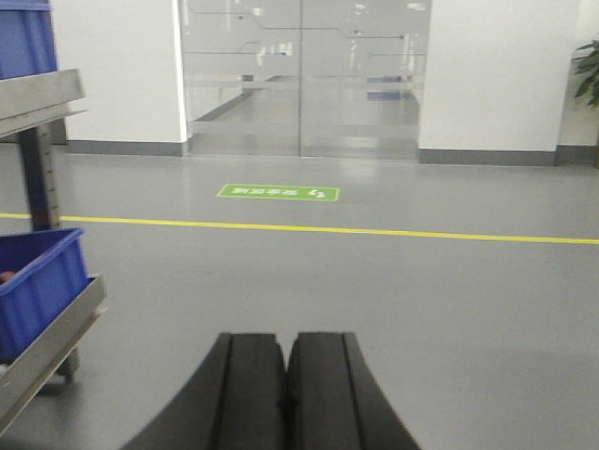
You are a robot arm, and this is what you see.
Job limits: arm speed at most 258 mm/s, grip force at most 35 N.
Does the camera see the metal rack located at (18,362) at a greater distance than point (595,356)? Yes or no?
No.

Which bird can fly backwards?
The hummingbird

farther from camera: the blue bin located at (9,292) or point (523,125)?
Point (523,125).

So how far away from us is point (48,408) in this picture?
1.48 meters.

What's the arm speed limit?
The arm speed limit is 258 mm/s.

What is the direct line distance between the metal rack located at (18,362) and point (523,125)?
3.66 meters.

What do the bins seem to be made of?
The bins seem to be made of plastic.

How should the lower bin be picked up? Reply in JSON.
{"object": "lower blue bin", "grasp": "grip the rim firmly", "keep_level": true, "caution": "avoid hitting the shelf and don't spill what's inside"}

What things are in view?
In view are blue bins on a metal rack, a grey floor with a yellow line and a green floor sign, white walls, glass panels, some plant leaves and the dark gripper fingers.

